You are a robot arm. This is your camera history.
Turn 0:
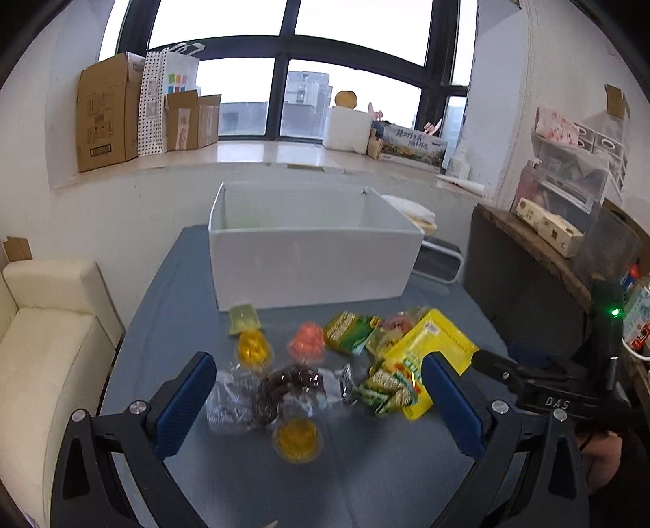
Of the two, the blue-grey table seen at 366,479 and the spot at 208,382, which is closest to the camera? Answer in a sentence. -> It's the spot at 208,382.
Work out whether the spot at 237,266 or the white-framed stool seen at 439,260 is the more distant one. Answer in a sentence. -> It's the white-framed stool seen at 439,260.
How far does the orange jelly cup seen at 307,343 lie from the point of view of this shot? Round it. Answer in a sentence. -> I'd estimate 27 cm.
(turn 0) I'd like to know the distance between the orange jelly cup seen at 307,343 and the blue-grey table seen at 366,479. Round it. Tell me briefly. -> Roughly 16 cm in a straight line.
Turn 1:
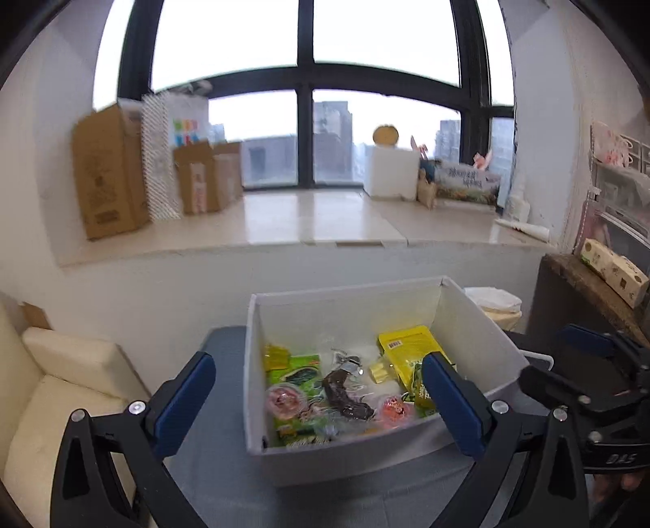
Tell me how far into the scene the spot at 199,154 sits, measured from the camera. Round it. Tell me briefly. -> Roughly 55 cm.
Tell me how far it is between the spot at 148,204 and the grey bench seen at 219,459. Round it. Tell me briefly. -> Straight line: 69 cm.
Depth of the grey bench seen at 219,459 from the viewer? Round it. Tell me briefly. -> 22 cm or so.
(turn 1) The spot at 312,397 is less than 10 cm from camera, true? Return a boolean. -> false
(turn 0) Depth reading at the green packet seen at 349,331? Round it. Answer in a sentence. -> I'd say 29 cm.
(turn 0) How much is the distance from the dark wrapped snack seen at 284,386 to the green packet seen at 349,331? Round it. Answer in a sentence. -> The distance is about 10 cm.
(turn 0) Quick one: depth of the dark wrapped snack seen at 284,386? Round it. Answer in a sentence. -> It's 23 cm away.
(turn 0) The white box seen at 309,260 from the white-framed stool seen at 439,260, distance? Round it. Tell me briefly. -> Looks like 27 cm.
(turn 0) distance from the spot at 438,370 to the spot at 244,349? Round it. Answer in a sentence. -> The distance is about 21 cm.
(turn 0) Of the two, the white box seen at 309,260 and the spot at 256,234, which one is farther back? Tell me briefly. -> Looks like the white box seen at 309,260.
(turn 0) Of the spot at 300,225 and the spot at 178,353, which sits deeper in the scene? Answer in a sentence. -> The spot at 300,225 is the farther one.
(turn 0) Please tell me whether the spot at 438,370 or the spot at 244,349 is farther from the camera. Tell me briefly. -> The spot at 244,349, I'd say.
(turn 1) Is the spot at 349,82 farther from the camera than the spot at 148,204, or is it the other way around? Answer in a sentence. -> It's the spot at 349,82.
